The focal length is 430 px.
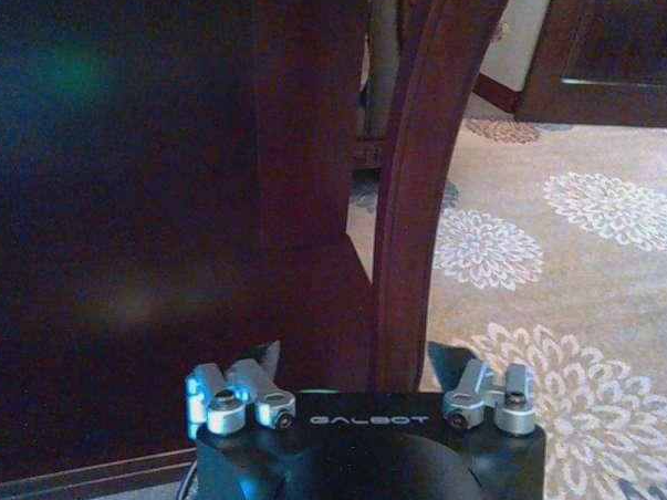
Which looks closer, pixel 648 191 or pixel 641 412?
pixel 641 412

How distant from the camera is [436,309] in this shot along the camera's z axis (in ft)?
2.882

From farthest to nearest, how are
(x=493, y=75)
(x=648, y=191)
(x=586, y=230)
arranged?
(x=493, y=75) > (x=648, y=191) > (x=586, y=230)

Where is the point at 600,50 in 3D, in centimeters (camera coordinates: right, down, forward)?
(102.9, -77.1, 166.2)

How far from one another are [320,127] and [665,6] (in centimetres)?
161.6

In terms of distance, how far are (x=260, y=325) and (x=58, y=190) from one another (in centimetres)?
36.6

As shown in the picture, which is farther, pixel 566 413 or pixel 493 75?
pixel 493 75

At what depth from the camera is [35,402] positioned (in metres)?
0.597

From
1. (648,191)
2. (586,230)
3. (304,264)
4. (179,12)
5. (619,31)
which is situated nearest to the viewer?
(179,12)

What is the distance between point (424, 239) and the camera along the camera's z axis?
47.0cm

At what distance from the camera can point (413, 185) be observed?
16.87 inches

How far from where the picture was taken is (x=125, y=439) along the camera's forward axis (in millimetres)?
564

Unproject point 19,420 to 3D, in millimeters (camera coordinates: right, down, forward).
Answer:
(-422, 230, 574)

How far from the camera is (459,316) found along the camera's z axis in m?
0.868

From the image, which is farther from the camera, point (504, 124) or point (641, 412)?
point (504, 124)

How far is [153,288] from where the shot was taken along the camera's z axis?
746 millimetres

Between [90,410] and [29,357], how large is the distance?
0.147 m

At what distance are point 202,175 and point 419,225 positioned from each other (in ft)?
1.370

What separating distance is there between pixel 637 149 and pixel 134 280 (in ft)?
5.972

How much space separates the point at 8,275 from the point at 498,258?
0.973 meters

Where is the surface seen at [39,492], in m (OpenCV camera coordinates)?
(-0.364, 0.301, 0.529)

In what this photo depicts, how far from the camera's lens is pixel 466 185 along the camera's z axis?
52.06 inches

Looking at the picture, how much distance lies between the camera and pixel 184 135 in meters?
0.664
